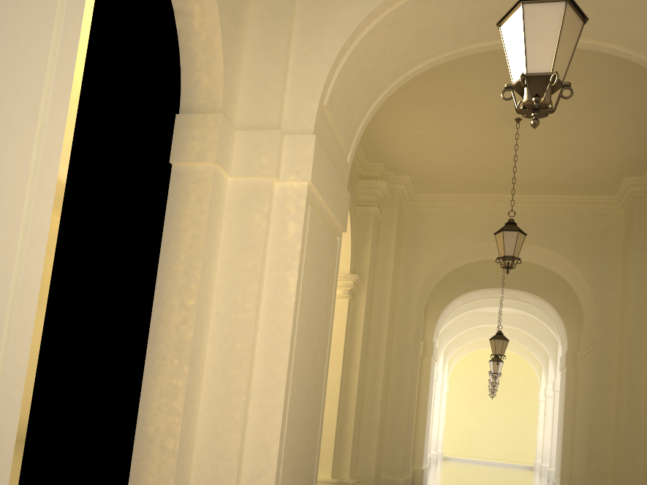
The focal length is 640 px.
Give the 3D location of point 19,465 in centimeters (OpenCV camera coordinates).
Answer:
(-607, 442, 1231)

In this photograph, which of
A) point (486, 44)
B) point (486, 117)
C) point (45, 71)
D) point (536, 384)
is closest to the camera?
point (45, 71)

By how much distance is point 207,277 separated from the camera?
5400 mm

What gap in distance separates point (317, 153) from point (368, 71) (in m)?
1.30

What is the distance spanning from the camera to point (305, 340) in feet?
18.9

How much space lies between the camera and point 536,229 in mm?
13595

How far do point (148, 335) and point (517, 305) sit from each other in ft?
63.7

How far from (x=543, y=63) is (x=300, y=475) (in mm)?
3984

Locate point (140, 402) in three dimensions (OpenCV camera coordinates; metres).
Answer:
(-1.49, 1.30, 5.09)

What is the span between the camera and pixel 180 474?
493cm

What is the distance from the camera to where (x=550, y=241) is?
1345 cm

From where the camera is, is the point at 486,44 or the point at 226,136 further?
the point at 486,44

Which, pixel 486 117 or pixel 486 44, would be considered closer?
pixel 486 44

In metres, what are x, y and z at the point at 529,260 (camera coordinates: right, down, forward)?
(4.72, 0.42, 14.72)

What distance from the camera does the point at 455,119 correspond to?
10.9 meters

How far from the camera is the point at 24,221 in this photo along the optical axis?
2.38 metres

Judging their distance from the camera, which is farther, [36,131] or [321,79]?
[321,79]

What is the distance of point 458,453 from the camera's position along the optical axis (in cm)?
3738

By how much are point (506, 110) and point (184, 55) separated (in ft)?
20.3

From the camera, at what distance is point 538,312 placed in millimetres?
22451

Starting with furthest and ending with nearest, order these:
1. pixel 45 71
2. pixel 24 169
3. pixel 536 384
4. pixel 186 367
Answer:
pixel 536 384
pixel 186 367
pixel 45 71
pixel 24 169

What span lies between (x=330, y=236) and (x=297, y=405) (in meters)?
1.79

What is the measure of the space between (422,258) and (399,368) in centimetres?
245
